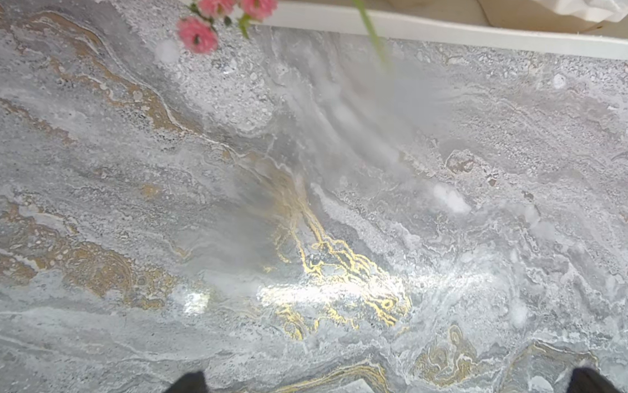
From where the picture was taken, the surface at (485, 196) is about 26 cm away.
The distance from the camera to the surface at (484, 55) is 23 cm.
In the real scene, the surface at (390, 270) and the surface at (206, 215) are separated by 13 cm, point to point.
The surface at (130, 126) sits 24 cm from the camera.
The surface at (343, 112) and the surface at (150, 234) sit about 13 cm from each other.
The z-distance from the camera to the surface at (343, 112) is 24 cm.
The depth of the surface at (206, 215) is 25 cm.
